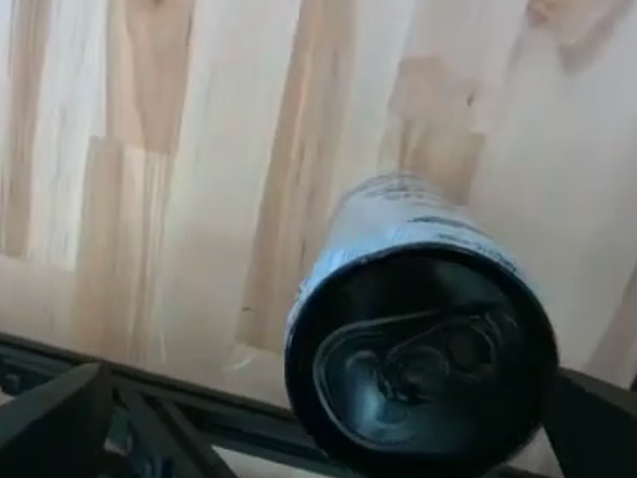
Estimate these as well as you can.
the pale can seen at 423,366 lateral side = right
